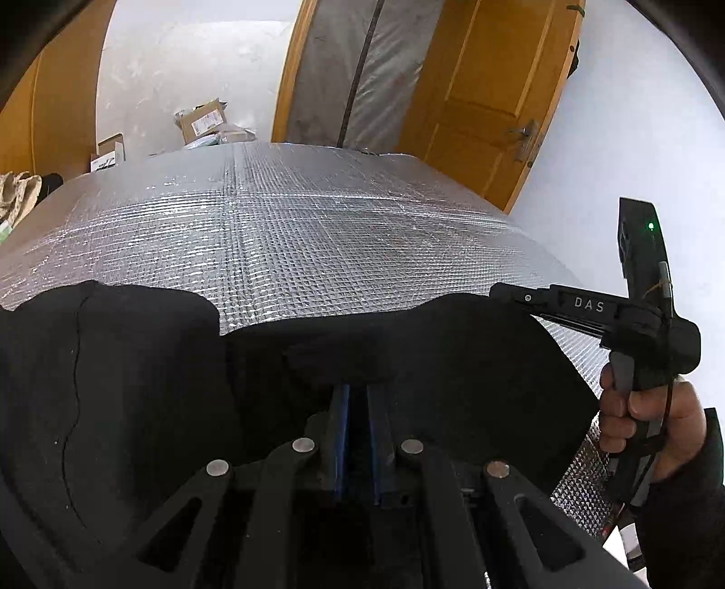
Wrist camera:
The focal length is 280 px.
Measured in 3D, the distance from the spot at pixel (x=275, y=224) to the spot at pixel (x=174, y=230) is 0.097 m.
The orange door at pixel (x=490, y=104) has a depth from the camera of 0.823 m.
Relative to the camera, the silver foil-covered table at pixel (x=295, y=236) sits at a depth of 0.231 m.
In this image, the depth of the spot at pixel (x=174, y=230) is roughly 0.202 m.
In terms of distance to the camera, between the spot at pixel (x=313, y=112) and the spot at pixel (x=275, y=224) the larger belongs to the spot at pixel (x=313, y=112).
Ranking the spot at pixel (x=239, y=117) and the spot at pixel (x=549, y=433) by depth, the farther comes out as the spot at pixel (x=239, y=117).
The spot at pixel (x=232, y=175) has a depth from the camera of 0.312 m.
